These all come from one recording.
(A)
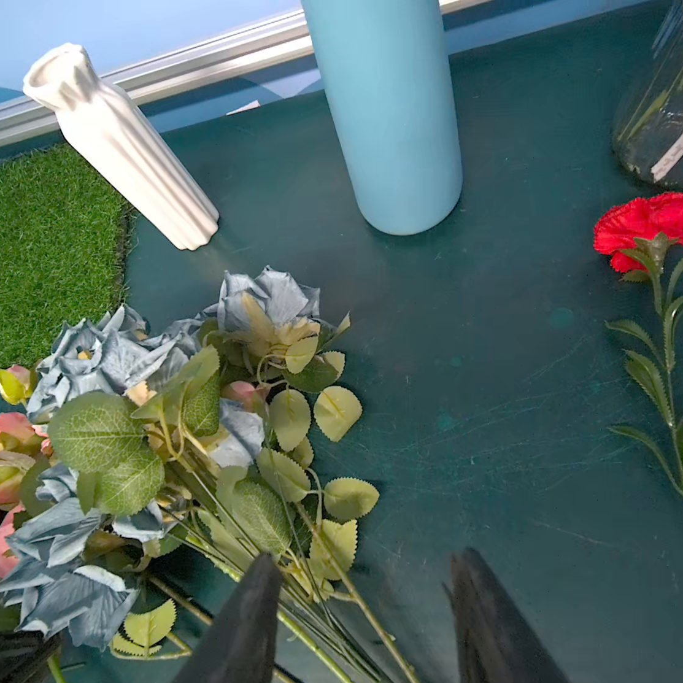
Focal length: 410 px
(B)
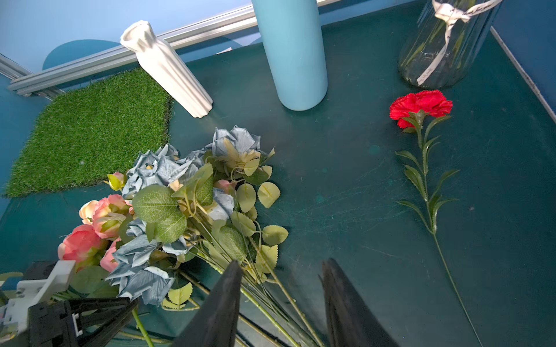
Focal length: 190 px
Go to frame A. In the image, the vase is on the left.
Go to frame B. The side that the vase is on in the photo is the left.
